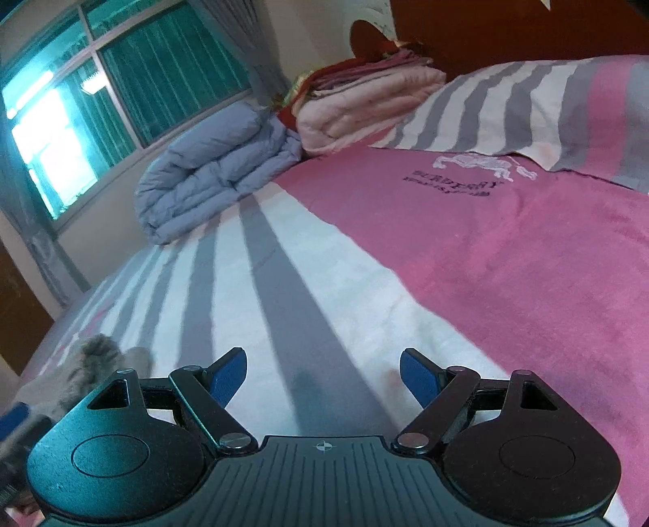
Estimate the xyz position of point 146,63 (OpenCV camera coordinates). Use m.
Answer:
(-1.073, -1.313, 1.218)

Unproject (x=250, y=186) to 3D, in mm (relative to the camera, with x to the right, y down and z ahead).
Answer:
(-209, -268, 803)

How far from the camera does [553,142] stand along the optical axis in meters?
0.266

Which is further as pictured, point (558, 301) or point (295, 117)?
point (295, 117)

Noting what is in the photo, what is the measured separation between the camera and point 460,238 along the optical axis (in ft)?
0.791

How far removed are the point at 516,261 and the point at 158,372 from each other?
0.341 m

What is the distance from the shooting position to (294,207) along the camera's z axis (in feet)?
1.653

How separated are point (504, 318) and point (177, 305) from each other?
1.279 feet

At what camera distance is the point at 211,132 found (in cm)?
73.2

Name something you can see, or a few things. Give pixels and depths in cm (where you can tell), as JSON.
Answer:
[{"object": "window", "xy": [122, 93]}, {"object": "striped pillow", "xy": [548, 106], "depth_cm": 25.6}, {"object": "pants", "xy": [97, 357]}, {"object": "folded blue duvet", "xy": [215, 170], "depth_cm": 79.0}]

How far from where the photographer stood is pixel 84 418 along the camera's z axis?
0.169ft

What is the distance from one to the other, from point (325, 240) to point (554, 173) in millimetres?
287

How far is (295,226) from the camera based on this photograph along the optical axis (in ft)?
1.394

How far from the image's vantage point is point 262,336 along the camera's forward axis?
0.251m

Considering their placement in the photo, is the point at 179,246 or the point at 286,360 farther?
the point at 179,246

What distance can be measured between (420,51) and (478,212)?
858 mm

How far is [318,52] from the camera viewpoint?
1458mm

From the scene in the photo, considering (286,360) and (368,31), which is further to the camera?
(368,31)
